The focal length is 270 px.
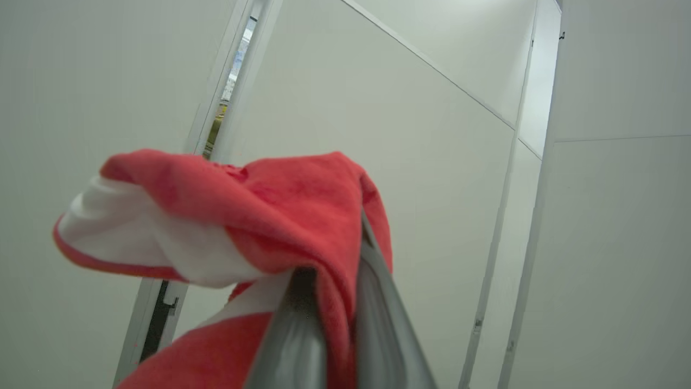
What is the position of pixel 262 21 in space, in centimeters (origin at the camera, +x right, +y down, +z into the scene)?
(-16.5, -34.2, 51.4)

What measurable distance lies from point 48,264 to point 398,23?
2.842ft

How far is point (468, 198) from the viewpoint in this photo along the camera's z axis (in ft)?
3.050

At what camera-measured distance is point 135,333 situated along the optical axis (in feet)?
1.476

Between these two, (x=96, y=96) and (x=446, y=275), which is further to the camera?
(x=446, y=275)

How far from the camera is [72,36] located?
14.69 inches

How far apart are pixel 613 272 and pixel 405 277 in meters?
0.585

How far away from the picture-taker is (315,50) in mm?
582

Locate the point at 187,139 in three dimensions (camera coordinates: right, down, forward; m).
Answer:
(-0.289, -0.100, 0.477)

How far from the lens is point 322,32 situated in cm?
58.5

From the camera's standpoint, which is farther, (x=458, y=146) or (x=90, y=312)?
(x=458, y=146)

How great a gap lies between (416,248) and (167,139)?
0.690 meters

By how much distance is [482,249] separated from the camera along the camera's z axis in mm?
1006

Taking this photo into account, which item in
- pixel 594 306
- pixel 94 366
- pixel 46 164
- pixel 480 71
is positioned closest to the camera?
pixel 46 164

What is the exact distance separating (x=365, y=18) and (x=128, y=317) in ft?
2.602

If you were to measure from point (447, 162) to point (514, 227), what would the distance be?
1.541ft

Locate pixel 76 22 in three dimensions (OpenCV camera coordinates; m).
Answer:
(-0.412, -0.263, 0.374)

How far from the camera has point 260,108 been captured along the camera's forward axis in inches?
21.23

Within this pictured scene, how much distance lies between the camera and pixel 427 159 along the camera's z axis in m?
0.803

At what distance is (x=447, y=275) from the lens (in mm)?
902

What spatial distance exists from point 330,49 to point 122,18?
0.384 meters

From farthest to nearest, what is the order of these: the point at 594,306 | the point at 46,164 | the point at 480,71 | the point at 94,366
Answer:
the point at 480,71 > the point at 594,306 > the point at 94,366 > the point at 46,164

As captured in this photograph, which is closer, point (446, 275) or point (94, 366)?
point (94, 366)
